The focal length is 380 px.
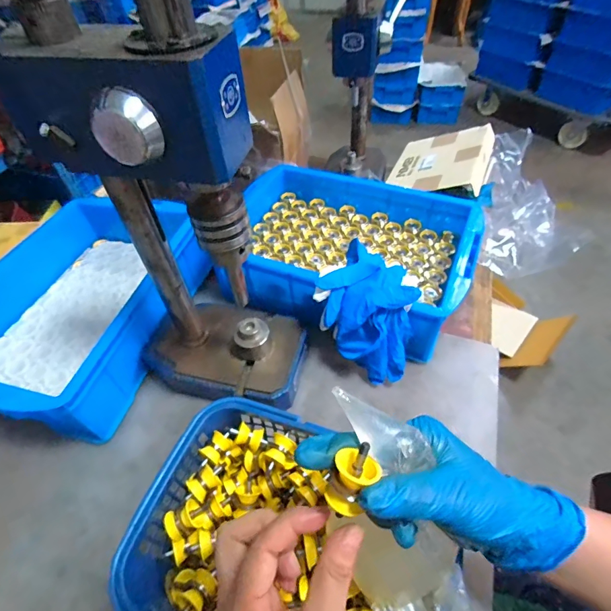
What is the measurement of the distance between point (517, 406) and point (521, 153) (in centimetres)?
67.3

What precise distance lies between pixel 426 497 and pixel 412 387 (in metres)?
0.30

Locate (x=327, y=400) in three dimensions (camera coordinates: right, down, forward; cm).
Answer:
(2.8, 12.3, 48.8)

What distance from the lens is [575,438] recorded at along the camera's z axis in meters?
1.00

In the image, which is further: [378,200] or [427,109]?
[427,109]

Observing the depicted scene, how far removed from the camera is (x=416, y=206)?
1.981ft

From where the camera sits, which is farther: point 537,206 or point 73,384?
point 537,206

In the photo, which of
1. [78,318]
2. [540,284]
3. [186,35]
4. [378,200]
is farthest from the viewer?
[540,284]

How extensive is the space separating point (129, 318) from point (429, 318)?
1.174 ft

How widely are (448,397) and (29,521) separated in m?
0.50

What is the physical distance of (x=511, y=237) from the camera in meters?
0.66

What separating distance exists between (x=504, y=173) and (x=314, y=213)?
1.468ft

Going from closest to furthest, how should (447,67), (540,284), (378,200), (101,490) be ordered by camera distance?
1. (101,490)
2. (378,200)
3. (540,284)
4. (447,67)

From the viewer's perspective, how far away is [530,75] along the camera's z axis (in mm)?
1775

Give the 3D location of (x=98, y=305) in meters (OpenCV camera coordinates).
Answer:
(-0.308, -0.001, 0.560)

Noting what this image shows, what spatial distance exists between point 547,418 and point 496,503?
1.01m

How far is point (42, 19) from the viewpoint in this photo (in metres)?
0.23

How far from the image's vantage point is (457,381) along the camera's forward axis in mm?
492

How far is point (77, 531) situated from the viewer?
40.2 cm

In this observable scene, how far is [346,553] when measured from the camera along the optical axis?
203 mm

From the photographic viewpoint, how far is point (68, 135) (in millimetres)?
258

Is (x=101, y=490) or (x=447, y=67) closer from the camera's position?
(x=101, y=490)

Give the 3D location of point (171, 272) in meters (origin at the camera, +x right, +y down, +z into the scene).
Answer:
(-0.142, -0.035, 0.398)
